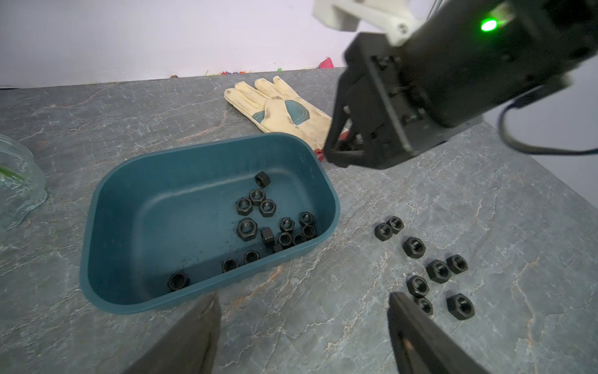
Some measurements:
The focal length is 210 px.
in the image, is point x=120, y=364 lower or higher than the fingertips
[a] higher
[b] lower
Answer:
[b] lower
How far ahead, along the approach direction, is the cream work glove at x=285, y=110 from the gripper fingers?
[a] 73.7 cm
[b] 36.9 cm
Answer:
[b] 36.9 cm
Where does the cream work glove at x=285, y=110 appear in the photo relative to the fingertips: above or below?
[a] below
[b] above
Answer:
[b] above
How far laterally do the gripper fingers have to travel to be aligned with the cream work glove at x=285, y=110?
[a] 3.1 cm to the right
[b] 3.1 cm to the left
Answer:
[b] 3.1 cm to the left
